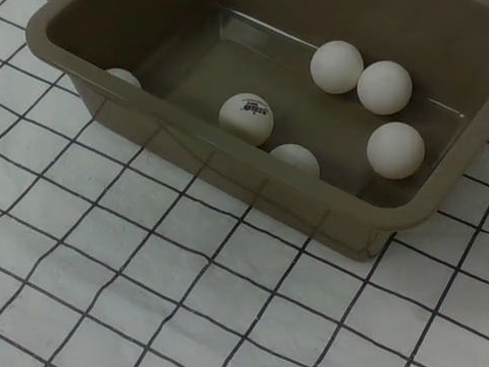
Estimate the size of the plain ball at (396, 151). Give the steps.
Actual span: about 4.1 cm
Edges: (396, 122), (396, 179)
Span in the image = 179 - 122 = 57 px
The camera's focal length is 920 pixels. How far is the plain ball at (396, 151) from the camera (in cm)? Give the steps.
Distance from the camera = focal length * actual span / span in the image = 920 * 4.1 / 57 = 66.2 cm
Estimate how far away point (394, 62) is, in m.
0.726
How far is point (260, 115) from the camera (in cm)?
67.6
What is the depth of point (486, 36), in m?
0.665
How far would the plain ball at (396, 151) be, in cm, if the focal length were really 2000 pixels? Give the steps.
Distance from the camera = focal length * actual span / span in the image = 2000 * 4.1 / 57 = 143.9 cm
